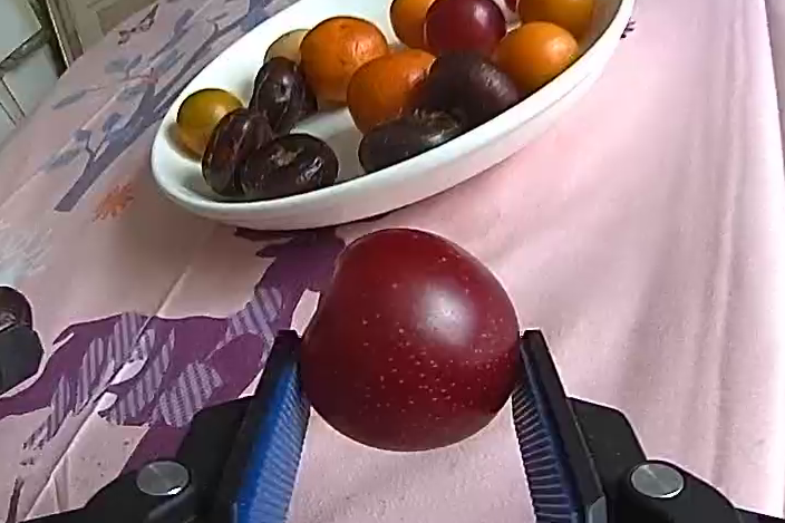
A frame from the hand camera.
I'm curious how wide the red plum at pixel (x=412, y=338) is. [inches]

The red plum at pixel (x=412, y=338): about 1.4 in.

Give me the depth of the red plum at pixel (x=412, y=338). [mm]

The depth is 104 mm.

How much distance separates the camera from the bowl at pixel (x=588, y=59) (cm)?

Around 24.9 cm.

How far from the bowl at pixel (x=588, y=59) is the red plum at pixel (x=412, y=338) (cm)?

Around 17.3 cm.

